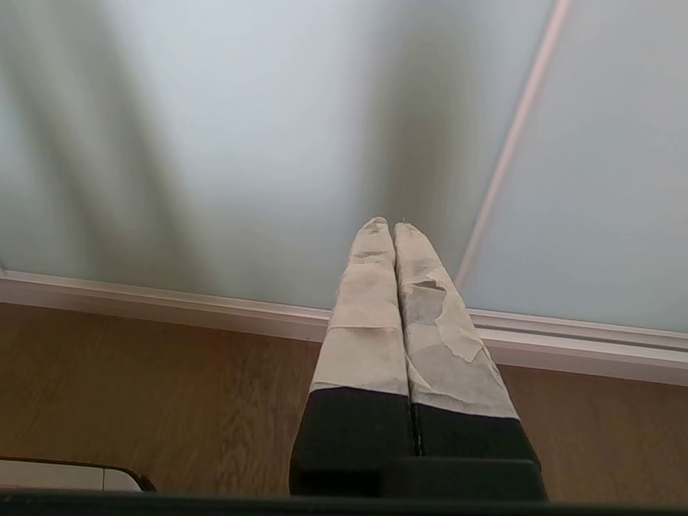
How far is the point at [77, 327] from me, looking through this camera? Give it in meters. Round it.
0.87 meters

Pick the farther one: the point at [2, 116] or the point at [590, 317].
The point at [590, 317]

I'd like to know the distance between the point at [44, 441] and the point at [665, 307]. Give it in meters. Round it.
1.02 meters

